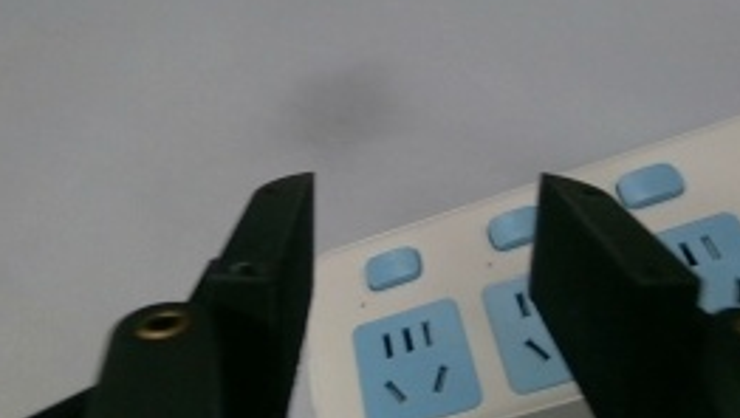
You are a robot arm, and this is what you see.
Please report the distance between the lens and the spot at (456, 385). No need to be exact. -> ~7 in
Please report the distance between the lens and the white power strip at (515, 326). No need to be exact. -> ~7 in
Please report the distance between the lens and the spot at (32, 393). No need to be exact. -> ~10 in
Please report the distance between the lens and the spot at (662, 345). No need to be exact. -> ~3 in
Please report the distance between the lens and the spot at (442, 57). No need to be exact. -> ~11 in
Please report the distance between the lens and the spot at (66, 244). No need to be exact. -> ~12 in
